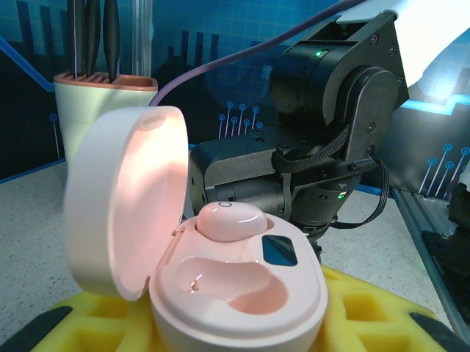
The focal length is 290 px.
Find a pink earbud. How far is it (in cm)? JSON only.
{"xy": [224, 221], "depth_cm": 7.8}
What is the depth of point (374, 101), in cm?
16.4
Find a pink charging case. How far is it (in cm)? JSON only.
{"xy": [219, 298], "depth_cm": 5.8}
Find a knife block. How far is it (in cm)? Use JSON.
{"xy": [84, 98], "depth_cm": 36.1}
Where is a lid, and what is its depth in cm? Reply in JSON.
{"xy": [128, 179], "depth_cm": 6.5}
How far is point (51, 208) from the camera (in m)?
0.445
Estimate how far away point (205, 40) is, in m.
0.746
